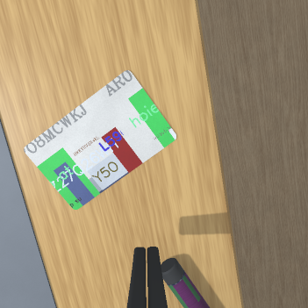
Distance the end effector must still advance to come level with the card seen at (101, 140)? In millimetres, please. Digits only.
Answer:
33
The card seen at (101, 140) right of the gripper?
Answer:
No.
